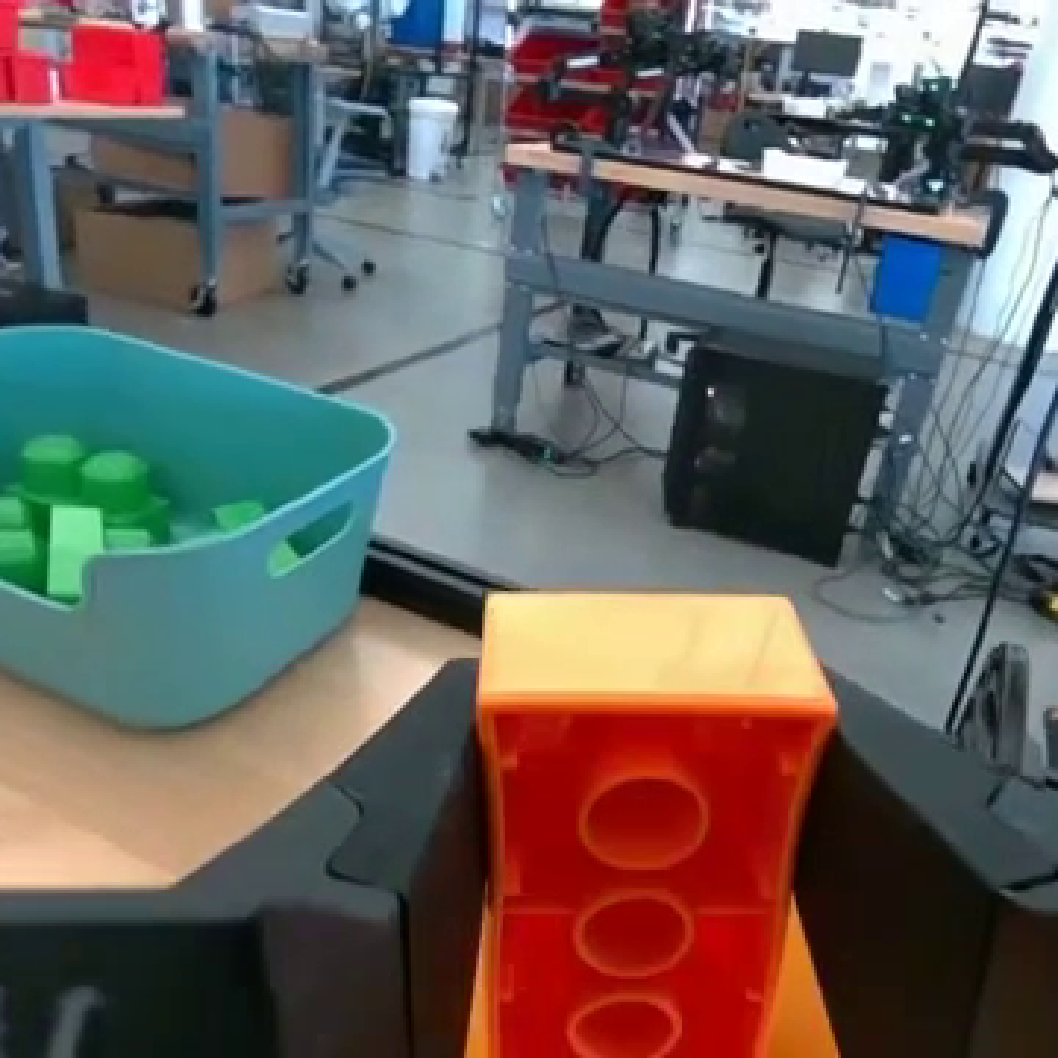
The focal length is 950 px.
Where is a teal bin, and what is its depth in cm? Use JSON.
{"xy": [186, 630], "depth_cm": 28.8}
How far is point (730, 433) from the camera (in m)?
2.299
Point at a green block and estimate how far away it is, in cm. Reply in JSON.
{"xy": [80, 530], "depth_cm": 35.2}
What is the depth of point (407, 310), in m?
3.866
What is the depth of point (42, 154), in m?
2.884
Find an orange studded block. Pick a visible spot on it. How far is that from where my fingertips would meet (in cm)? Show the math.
Where the fingertips would meet: pixel (626, 694), depth ≈ 10.9 cm
Orange studded block: pixel (656, 706), depth ≈ 8.2 cm
Ahead = object depth − fingertip depth = 8.2 − 10.9 = -2.7 cm
Right of the fingertips ≈ 0.0 cm
Down from the fingertips ≈ -0.4 cm
Distance = √(ahead² + right² + down²) = √((-2.7)² + 0.0² + (-0.4)²) = 2.7 cm
